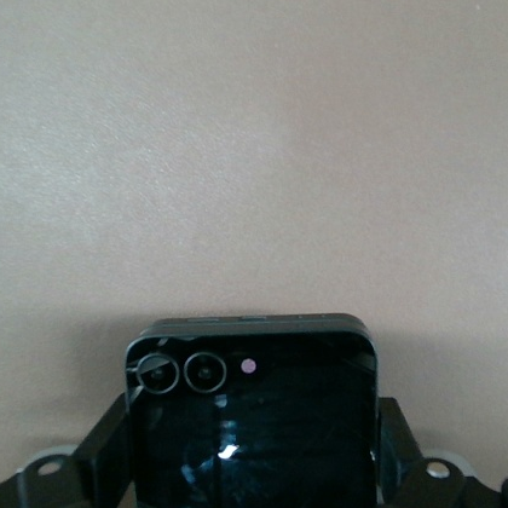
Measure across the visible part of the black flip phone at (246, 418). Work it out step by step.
Physical span ≈ 6.8 cm
Opposite edges: (130, 421), (376, 416)
Apparent span = sqrt((376 - 130)^2 + (421 - 416)^2) = 246 px
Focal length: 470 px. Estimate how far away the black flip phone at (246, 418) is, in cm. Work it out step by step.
Depth = focal length * physical span / apparent span = 470 * 6.8 / 246 = 13.0 cm
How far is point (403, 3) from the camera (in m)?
0.179
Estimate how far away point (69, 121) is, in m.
0.156
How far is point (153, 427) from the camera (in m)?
0.128
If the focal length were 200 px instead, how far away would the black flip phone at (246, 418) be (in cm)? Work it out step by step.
Depth = focal length * physical span / apparent span = 200 * 6.8 / 246 = 5.5 cm
